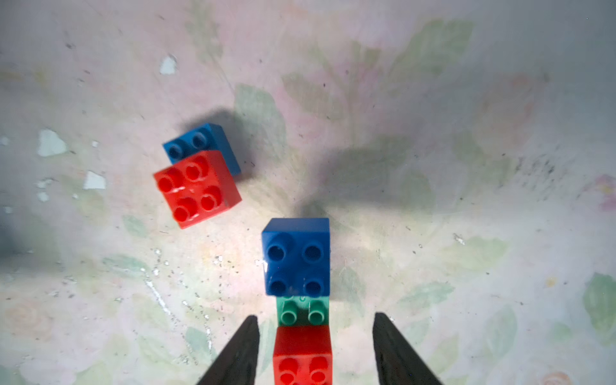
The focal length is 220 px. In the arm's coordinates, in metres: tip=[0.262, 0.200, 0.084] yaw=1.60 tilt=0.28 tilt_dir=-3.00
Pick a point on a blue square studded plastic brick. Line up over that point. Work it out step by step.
Blue square studded plastic brick: at (296, 256)
Spot straight below the gripper: (314, 250)
Error right in the picture ~ -0.007 m
Error up in the picture ~ 0.024 m (measured parallel to the ground, though from here the point appears below the landing spot)
Picture right, in the arm's axes = (cos(yaw), sin(yaw)) = (cos(1.60), sin(1.60)) = (-0.029, 1.000)
Picture up, in the arm's axes = (-sin(yaw), cos(yaw)) = (-1.000, -0.029)
Move = error right * picture right + error up * picture up = -0.007 * (-0.029, 1.000) + 0.024 * (-1.000, -0.029) = (-0.024, -0.008) m
Target = tip + move = (0.262, 0.200) + (-0.024, -0.008) = (0.238, 0.192) m
Distance to move = sqrt((-0.024)**2 + (-0.008)**2) = 0.025 m
Lined up before moving (within 0.02 m)? 0.025 >= 0.02, so no
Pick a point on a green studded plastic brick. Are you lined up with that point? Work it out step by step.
Green studded plastic brick: at (301, 312)
Spot straight below the gripper: (314, 250)
Error right in the picture ~ -0.007 m
Error up in the picture ~ -0.018 m
Picture right, in the arm's axes = (cos(yaw), sin(yaw)) = (cos(1.60), sin(1.60)) = (-0.029, 1.000)
Picture up, in the arm's axes = (-sin(yaw), cos(yaw)) = (-1.000, -0.029)
Move = error right * picture right + error up * picture up = -0.007 * (-0.029, 1.000) + (-0.018) * (-1.000, -0.029) = (0.018, -0.006) m
Target = tip + move = (0.262, 0.200) + (0.018, -0.006) = (0.280, 0.194) m
Distance to move = sqrt(0.018**2 + (-0.006)**2) = 0.019 m
Lined up (within 0.02 m)? 0.019 < 0.02, so yes
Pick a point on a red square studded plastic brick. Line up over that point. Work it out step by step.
Red square studded plastic brick: at (302, 353)
Spot straight below the gripper: (314, 250)
Error right in the picture ~ -0.005 m
Error up in the picture ~ -0.028 m
Picture right, in the arm's axes = (cos(yaw), sin(yaw)) = (cos(1.60), sin(1.60)) = (-0.029, 1.000)
Picture up, in the arm's axes = (-sin(yaw), cos(yaw)) = (-1.000, -0.029)
Move = error right * picture right + error up * picture up = -0.005 * (-0.029, 1.000) + (-0.028) * (-1.000, -0.029) = (0.028, -0.004) m
Target = tip + move = (0.262, 0.200) + (0.028, -0.004) = (0.290, 0.196) m
Distance to move = sqrt(0.028**2 + (-0.004)**2) = 0.028 m
Lined up before moving (within 0.02 m)? 0.028 >= 0.02, so no
